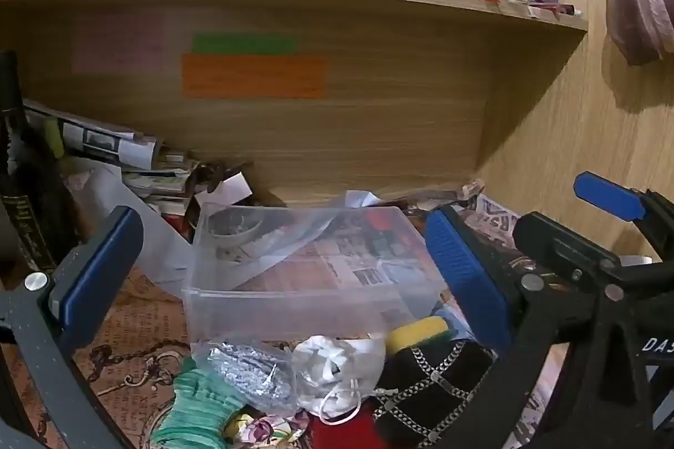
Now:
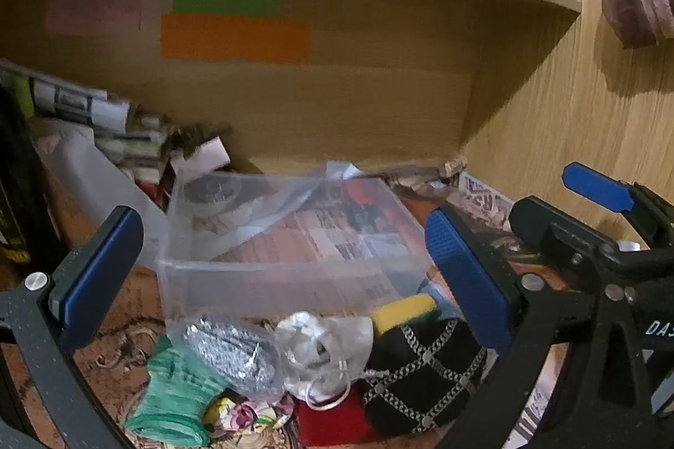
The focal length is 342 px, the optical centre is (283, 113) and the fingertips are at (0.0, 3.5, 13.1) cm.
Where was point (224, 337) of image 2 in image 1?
[245, 358]
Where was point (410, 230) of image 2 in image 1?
[425, 254]
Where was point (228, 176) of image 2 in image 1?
[251, 208]
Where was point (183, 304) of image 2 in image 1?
[207, 329]
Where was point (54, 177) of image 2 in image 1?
[84, 212]
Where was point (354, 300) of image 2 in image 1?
[370, 323]
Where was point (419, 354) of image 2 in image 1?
[427, 373]
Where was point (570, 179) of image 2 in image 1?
[582, 189]
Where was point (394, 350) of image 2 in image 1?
[403, 370]
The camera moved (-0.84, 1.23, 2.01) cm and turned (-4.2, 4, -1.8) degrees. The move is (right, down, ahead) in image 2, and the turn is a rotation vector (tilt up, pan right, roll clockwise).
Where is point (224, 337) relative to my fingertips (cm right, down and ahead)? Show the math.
Match in image 1: (245, 358)
Lens distortion: too large to triangulate
Depth ≈ 19.2 cm
Right of the camera ≈ -4.0 cm
Down from the camera ≈ 15.1 cm
Offset = (right, down, depth) - fingertips = (-4.0, 15.1, 19.2) - (0.0, 3.5, 13.1) = (-4.0, 11.6, 6.1) cm
Would closing now pinch that exact spot? no
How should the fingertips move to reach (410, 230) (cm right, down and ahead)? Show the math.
Match in image 1: (425, 254)
Lens distortion: too large to triangulate
Depth ≈ 33.7 cm
Right of the camera ≈ 13.7 cm
Down from the camera ≈ 12.7 cm
Offset = (right, down, depth) - fingertips = (13.7, 12.7, 33.7) - (0.0, 3.5, 13.1) = (13.7, 9.2, 20.6) cm
Would closing now pinch that exact spot? no
